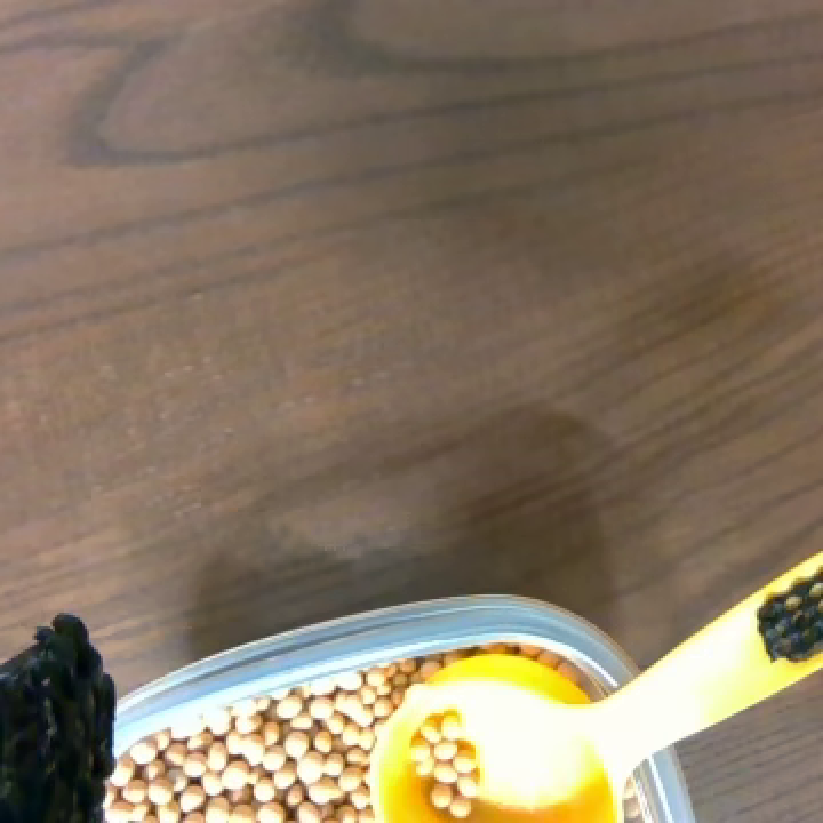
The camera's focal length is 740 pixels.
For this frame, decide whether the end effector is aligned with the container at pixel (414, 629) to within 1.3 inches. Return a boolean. false
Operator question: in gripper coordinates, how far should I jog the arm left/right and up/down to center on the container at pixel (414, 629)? left by 0.4 inches, down by 2.2 inches
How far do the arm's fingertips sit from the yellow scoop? approx. 3.9 inches
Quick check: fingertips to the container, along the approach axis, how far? approx. 2.9 inches
